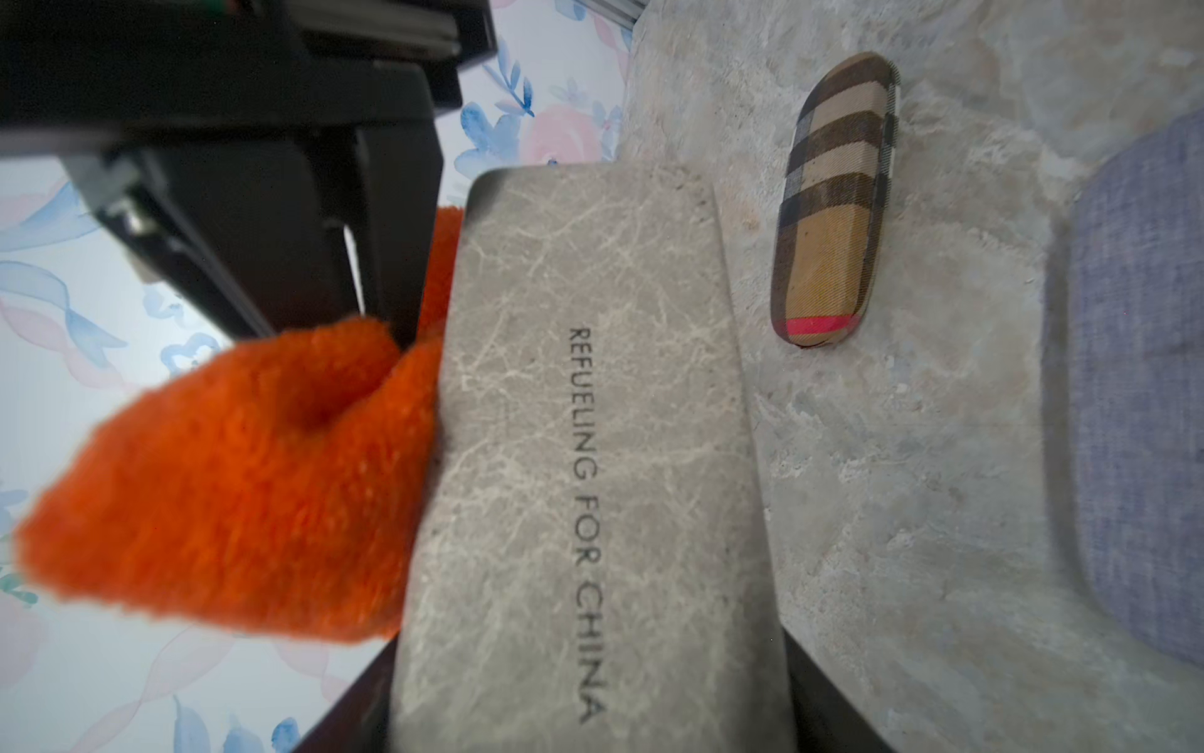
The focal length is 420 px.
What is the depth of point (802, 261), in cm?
26.1
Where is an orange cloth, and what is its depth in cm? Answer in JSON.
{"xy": [232, 508], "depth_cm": 6.5}
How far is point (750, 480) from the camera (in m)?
0.085
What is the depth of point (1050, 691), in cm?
16.9
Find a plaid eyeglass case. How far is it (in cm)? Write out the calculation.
Location: (838, 174)
Edges: (785, 190), (885, 208)
Size in pixels = sqrt((885 - 785)^2 + (208 - 190)^2) = 102 px
True size ≈ 5.9 cm
Distance = focal length * true size / size in pixels = 420 * 5.9 / 102 = 24.3 cm
